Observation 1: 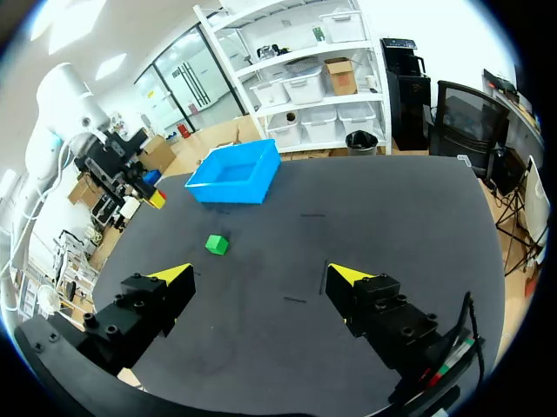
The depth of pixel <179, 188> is 64 centimetres.
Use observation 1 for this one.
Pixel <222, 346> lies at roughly 23 centimetres from the camera.
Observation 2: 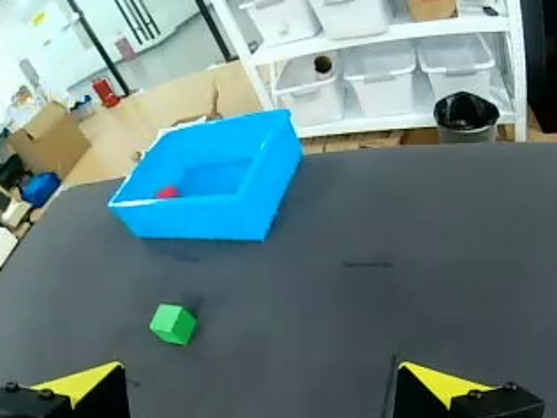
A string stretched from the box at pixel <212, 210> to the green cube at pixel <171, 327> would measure 13 centimetres.
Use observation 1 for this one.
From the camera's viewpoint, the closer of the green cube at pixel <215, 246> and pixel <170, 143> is the green cube at pixel <215, 246>.
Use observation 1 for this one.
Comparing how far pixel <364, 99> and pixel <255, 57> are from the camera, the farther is pixel <255, 57>.
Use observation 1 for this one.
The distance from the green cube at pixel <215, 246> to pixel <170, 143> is 464 centimetres.
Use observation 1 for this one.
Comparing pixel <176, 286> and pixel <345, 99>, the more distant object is pixel <345, 99>.
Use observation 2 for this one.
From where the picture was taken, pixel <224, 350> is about 33 centimetres away.
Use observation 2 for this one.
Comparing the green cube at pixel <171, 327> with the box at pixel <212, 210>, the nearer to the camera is the green cube.
